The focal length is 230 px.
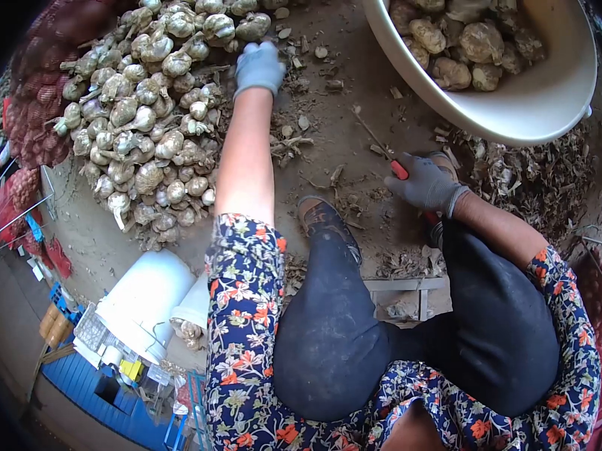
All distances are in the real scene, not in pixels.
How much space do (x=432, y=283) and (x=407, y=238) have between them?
17.8cm

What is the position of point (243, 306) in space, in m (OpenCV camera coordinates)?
(-0.053, 0.072, 0.197)

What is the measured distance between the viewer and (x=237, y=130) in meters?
0.277

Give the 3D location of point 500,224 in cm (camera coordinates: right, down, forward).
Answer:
(25.8, -0.4, 21.9)

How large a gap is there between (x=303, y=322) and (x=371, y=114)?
0.379 m

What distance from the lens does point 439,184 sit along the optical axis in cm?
27.1

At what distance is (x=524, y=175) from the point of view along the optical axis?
13.27 inches

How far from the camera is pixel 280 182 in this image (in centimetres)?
52.6

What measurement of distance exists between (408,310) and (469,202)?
568 mm

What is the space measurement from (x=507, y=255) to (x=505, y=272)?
0.047 meters

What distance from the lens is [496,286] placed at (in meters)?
0.176

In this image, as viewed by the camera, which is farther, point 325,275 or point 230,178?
point 325,275

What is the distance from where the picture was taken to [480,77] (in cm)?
20.2

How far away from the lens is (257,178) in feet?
0.867

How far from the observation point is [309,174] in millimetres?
499

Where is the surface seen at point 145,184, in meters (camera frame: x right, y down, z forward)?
(-0.331, -0.088, 0.403)

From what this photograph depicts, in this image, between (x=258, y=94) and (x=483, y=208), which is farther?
(x=258, y=94)

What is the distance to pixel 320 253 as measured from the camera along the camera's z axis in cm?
36.8

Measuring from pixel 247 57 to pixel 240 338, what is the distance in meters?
0.383

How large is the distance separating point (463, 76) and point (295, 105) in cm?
30.9
